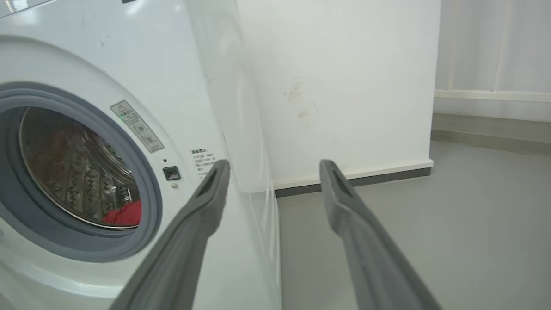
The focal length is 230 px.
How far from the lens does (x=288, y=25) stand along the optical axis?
0.790 m

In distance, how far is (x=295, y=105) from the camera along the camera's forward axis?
906 mm

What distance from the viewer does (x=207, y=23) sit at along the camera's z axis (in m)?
0.308

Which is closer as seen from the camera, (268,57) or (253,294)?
(253,294)

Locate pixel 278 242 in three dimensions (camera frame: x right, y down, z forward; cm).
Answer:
(1.2, 30.7, 80.5)

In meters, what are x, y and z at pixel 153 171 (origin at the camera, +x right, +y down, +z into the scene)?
(-0.190, 0.025, 0.352)

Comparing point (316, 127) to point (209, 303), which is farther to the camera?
point (316, 127)

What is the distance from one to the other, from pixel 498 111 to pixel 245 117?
1516 millimetres

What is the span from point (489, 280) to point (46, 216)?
105.4 cm

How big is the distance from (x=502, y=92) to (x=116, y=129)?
5.526ft

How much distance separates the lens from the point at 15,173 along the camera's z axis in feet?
1.382

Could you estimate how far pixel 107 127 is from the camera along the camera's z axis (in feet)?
1.040

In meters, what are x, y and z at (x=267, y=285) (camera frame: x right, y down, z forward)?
(-0.016, 0.258, 0.449)

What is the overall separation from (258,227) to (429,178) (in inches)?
35.03

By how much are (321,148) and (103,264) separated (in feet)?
2.629

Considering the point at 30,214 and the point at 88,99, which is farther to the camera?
the point at 30,214

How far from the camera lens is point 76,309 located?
0.479m

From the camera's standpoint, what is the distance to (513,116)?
1206mm

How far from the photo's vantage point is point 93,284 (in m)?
0.465

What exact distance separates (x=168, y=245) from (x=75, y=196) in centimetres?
77.1

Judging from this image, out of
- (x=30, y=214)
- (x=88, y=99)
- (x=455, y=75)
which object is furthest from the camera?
(x=455, y=75)

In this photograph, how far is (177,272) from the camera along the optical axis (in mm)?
64

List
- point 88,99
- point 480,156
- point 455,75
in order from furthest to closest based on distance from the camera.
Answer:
point 455,75 > point 480,156 > point 88,99
